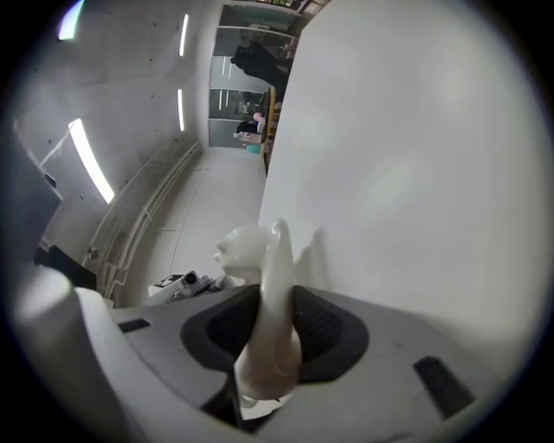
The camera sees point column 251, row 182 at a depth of 395.3 cm.
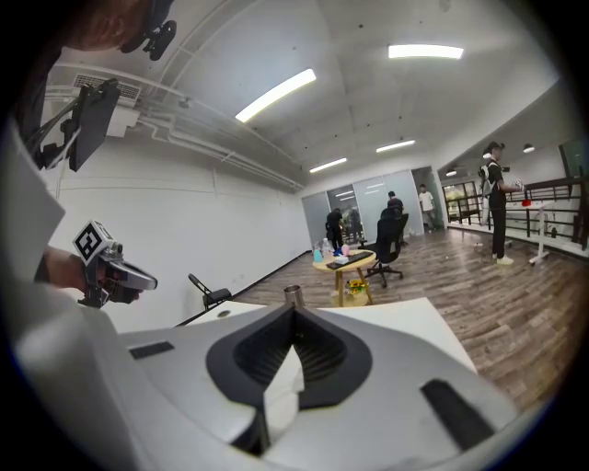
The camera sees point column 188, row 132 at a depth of 180.1 cm.
